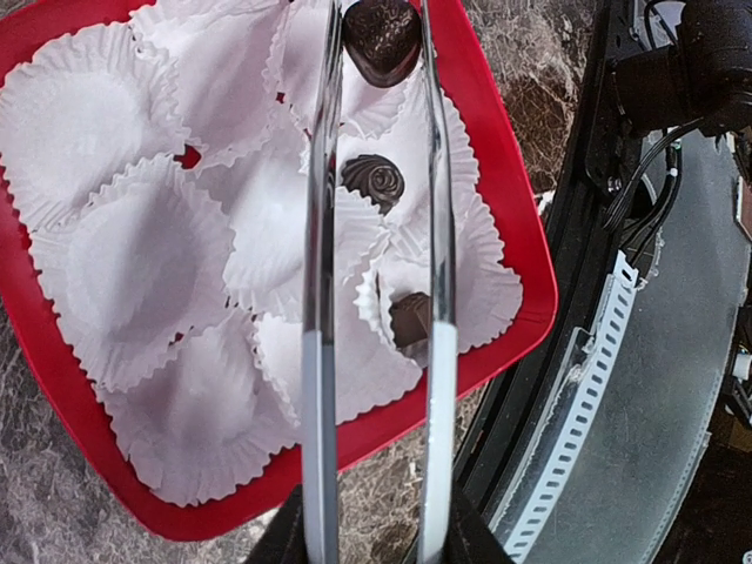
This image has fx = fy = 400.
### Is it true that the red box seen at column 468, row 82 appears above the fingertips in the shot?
yes

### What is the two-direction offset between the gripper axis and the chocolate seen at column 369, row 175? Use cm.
0.2 centimeters left; 6.1 centimeters up

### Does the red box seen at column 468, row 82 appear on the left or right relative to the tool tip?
right

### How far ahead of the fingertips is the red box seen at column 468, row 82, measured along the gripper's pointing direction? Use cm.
11.0 centimeters

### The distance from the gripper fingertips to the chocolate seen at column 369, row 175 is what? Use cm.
12.5 centimeters

